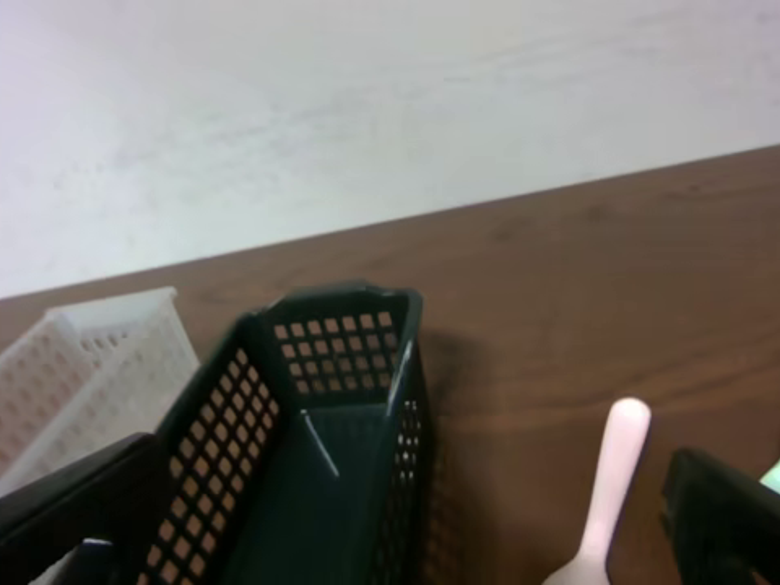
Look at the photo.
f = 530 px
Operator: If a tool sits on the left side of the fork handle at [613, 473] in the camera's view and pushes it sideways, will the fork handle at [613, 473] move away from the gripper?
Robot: yes
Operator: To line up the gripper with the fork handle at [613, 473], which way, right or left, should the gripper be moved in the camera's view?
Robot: right
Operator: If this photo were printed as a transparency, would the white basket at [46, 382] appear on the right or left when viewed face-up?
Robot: left
